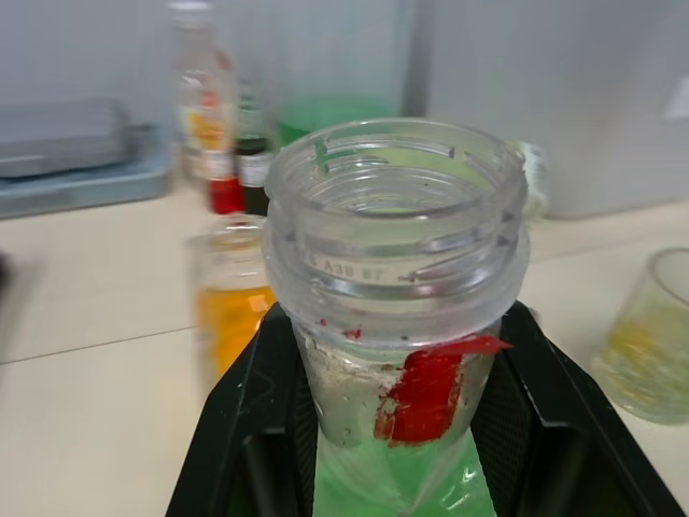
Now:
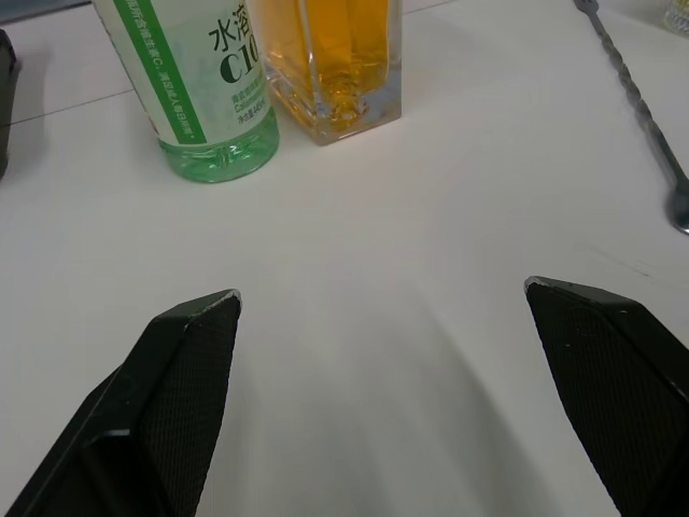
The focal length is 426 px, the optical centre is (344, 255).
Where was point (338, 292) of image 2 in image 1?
out of view
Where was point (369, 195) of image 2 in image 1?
out of view
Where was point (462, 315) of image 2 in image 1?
out of view
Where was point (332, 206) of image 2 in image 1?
out of view
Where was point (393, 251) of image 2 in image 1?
out of view
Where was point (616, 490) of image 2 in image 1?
on the gripper
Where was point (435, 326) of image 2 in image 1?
out of view
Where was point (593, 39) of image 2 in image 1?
hidden
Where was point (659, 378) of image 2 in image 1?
on the gripper
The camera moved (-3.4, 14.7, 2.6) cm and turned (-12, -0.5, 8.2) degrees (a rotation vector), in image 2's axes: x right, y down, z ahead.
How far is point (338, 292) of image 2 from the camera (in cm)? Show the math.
Same point in image 1: out of view, so can't triangulate
Depth by eye ≈ 16.0 cm
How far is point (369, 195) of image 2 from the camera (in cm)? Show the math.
Same point in image 1: out of view, so can't triangulate
Depth by eye ≈ 19.5 cm
